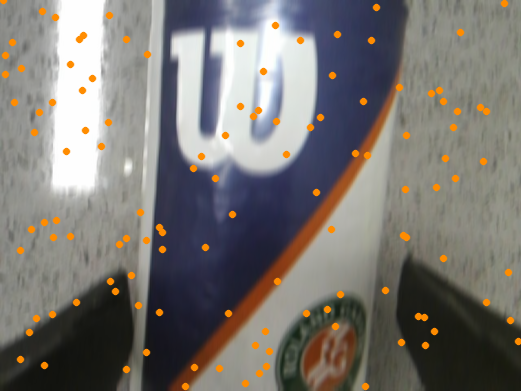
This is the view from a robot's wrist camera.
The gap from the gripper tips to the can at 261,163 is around 5cm.
